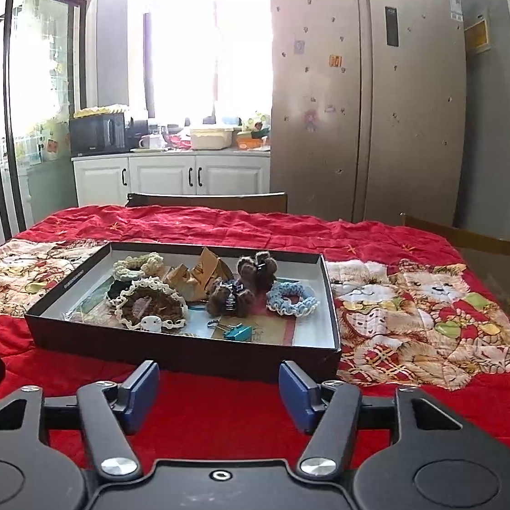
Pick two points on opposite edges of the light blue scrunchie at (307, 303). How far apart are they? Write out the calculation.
Real span ≈ 6.2 cm
Edges: (266, 296), (318, 302)
Span in the image = √((318 - 266)² + (302 - 296)²) = 52 px
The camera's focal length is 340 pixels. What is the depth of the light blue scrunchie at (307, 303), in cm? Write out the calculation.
Distance = focal length × real span / span in the image = 340 × 6.2 / 52 = 40.5 cm
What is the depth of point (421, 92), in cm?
111.0
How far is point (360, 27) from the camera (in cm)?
105.0
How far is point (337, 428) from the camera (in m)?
0.070
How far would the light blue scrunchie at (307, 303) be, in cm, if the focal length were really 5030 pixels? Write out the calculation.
Distance = focal length × real span / span in the image = 5030 × 6.2 / 52 = 599.7 cm
